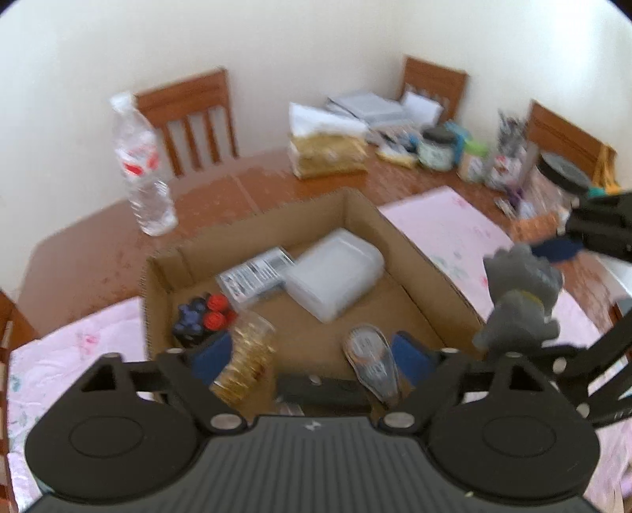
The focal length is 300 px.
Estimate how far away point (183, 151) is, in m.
1.029
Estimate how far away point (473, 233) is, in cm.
38.9
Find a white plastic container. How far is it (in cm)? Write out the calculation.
Location: (343, 266)
Edge pixels: (299, 303), (369, 243)
Span in the image = √((369 - 299)² + (303 - 243)²) = 92 px
Actual span ≈ 9.2 cm
Distance from the camera = focal length × actual span / span in the image = 300 × 9.2 / 92 = 30.0 cm
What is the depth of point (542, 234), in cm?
33.8
